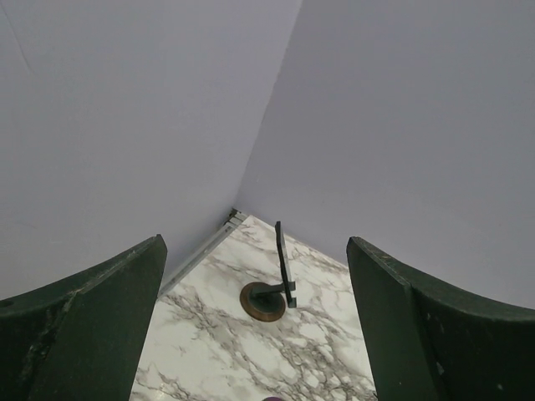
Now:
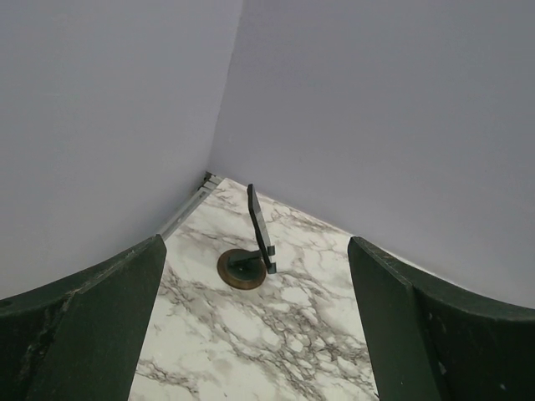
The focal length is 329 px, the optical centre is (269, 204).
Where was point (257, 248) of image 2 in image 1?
[278, 282]
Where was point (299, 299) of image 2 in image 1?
[316, 336]
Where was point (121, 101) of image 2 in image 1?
[177, 140]
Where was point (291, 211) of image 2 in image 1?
[310, 251]
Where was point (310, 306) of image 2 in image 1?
[326, 343]
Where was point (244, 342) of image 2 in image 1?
[263, 372]
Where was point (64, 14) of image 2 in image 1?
[151, 71]
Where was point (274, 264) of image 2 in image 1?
[295, 299]
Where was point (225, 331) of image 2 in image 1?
[245, 359]
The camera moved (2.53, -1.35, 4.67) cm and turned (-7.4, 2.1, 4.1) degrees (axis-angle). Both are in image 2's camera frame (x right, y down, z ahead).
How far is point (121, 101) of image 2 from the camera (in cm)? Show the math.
Match in image 1: (177, 140)
Lens distortion: small
Corrected for the turn = (177, 140) rotated by (7.4, -2.1, -4.1) degrees = (154, 101)
Disparity in x = 154 - 121 = 33 px
Pixels from centre = 154 - 269 = -115 px
Depth = (focal length * move right - pixels from centre * move ahead) / disparity = (329 * 2.53 - (-115) * 4.67) / 33 = (832.37 - (-537.05)) / 33 = 1369.42 / 33 = 41.5 cm
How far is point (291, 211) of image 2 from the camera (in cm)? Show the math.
Match in image 1: (310, 251)
Lens distortion: small
Corrected for the turn = (310, 251) rotated by (7.4, -2.1, -4.1) degrees = (299, 206)
Disparity in x = 299 - 291 = 8 px, too small to triangulate
Depth ≈ 80.8 cm
